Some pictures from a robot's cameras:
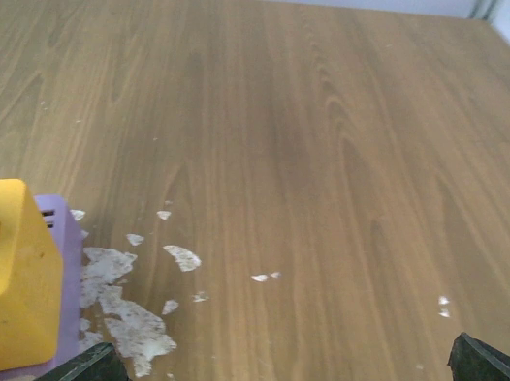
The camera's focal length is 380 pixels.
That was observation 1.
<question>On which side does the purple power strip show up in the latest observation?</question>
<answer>Left</answer>
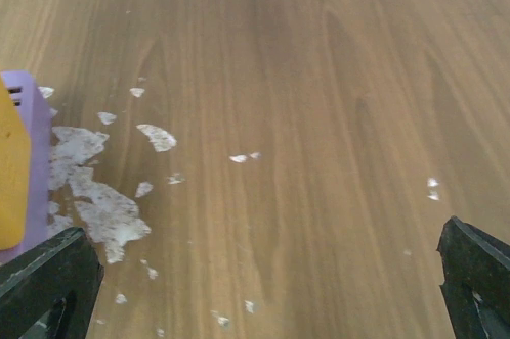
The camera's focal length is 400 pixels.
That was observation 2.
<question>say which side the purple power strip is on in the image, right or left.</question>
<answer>Left</answer>
